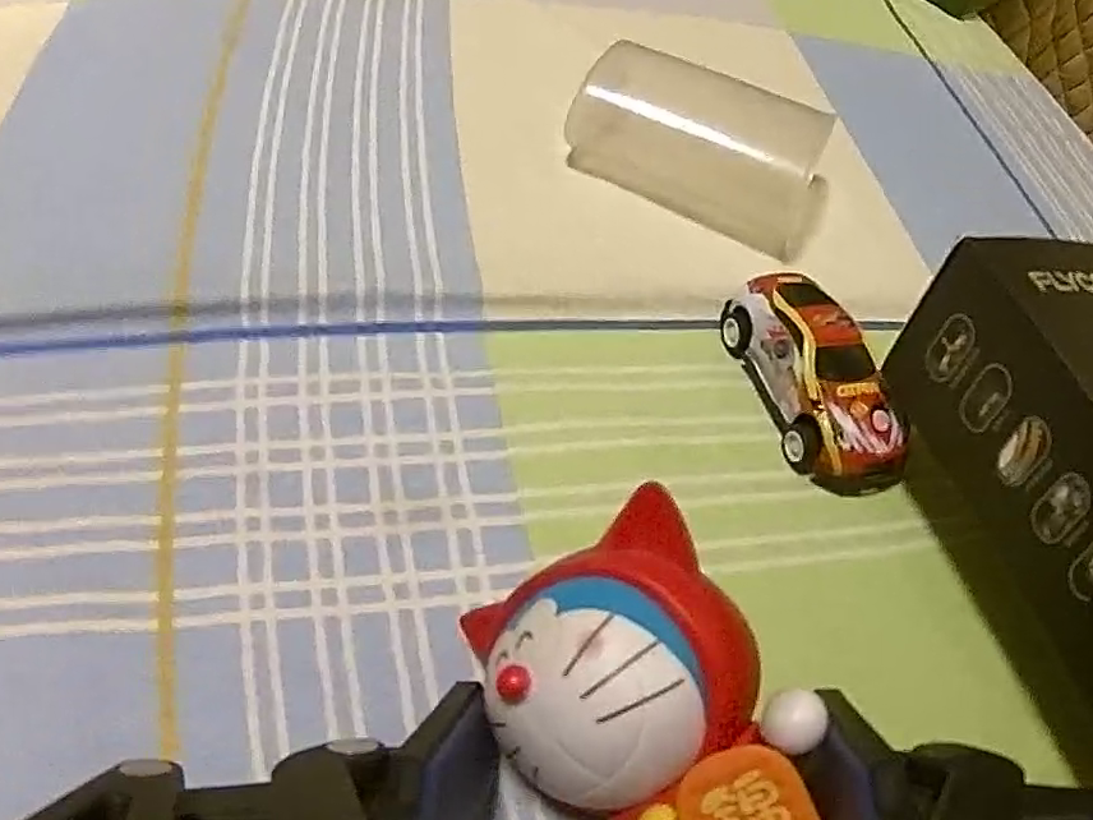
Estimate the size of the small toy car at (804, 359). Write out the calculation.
Physical span ≈ 6.4 cm
Endpoints: (758, 276), (877, 491)
Span in the image = √((877 − 758)² + (491 − 276)²) = 246 px
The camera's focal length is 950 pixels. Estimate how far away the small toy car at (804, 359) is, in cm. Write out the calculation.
Distance = focal length × physical span / span in the image = 950 × 6.4 / 246 = 24.7 cm
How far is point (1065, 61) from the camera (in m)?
0.682
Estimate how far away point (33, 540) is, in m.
0.162
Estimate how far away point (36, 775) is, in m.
0.137
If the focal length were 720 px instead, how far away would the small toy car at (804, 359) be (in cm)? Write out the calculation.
Distance = focal length × physical span / span in the image = 720 × 6.4 / 246 = 18.7 cm
